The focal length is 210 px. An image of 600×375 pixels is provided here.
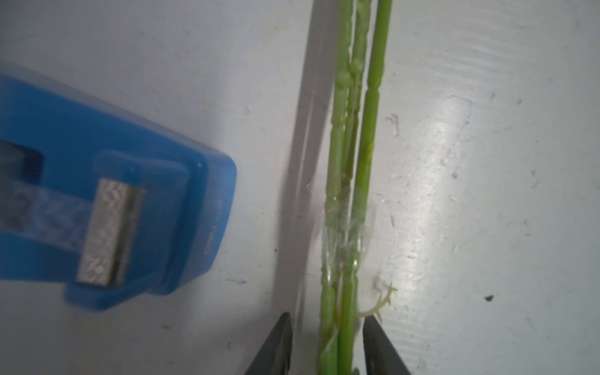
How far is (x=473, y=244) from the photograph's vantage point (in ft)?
0.333

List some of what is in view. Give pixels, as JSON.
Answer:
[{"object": "blue tape dispenser", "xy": [97, 207]}, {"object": "stems", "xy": [366, 129]}]

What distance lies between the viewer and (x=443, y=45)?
0.304 feet

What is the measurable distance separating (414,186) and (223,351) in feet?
0.385

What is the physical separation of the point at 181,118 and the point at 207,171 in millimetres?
40

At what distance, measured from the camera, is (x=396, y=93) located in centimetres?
9.4

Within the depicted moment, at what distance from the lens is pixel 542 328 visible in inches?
4.22

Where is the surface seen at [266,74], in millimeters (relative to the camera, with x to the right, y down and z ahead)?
(-23, -51, 91)

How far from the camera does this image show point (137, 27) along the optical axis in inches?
3.42

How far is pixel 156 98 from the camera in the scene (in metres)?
0.090

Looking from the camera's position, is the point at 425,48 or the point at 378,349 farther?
the point at 425,48

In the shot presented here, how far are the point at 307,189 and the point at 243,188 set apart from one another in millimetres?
29

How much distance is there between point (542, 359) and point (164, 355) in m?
0.191

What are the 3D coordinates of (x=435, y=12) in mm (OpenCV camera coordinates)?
(50, -77, 91)

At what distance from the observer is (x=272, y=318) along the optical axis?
3.97 inches

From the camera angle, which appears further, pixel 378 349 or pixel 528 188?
pixel 528 188

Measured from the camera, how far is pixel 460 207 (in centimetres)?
10.0

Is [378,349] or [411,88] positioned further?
[411,88]
